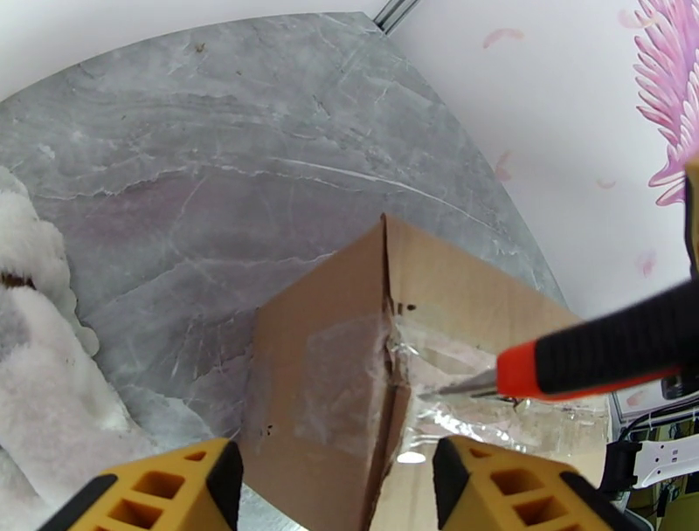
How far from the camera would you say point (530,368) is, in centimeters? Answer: 6.6 cm
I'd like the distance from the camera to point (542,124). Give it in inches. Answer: 20.0 in
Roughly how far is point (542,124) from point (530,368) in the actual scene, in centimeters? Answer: 59.8 cm
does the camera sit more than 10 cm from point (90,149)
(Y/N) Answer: Y
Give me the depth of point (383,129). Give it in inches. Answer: 16.6 in
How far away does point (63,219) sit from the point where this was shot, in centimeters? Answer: 21.2 cm
